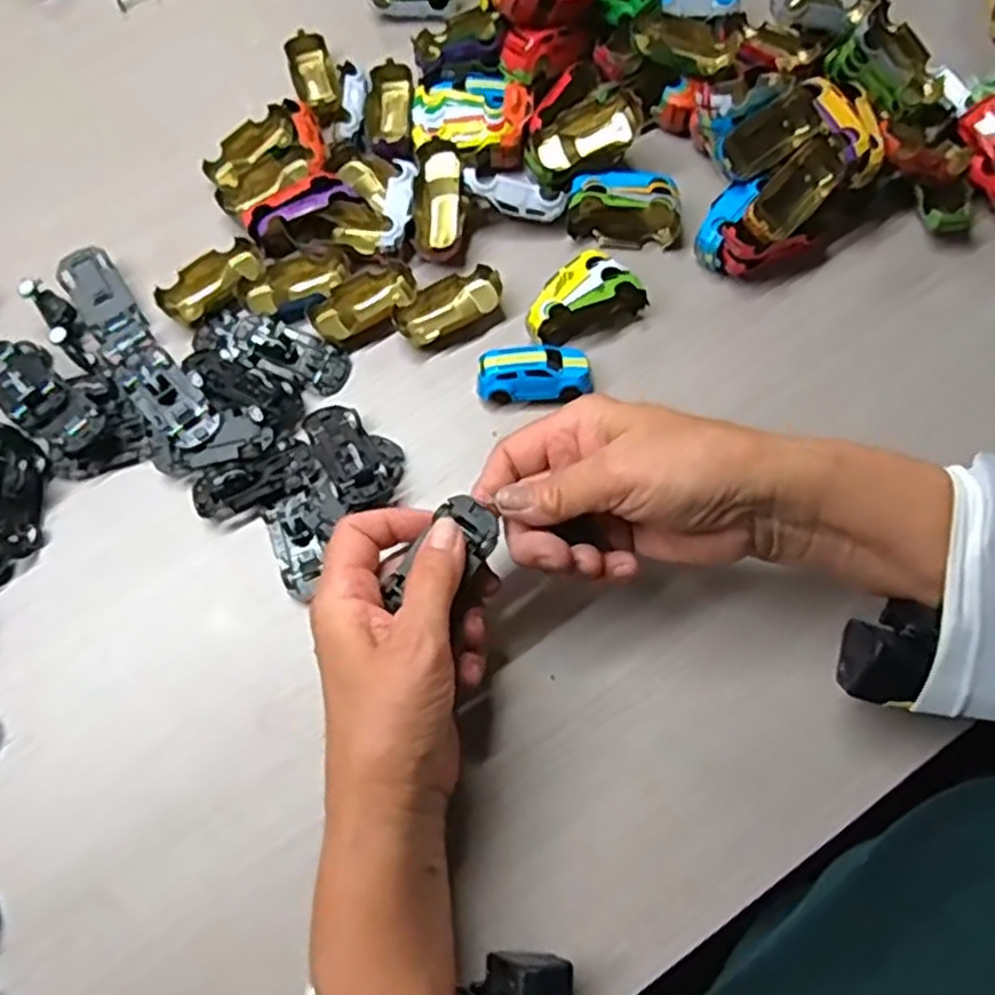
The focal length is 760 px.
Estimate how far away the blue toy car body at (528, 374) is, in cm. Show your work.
Edge pixels: (477, 377), (592, 374)
Real size ≈ 6.3 cm
Size in pixels = sqrt((592 - 477)^2 + (377 - 374)^2) = 115 px
Depth = focal length * real size / size in pixels = 760 * 6.3 / 115 = 41.6 cm
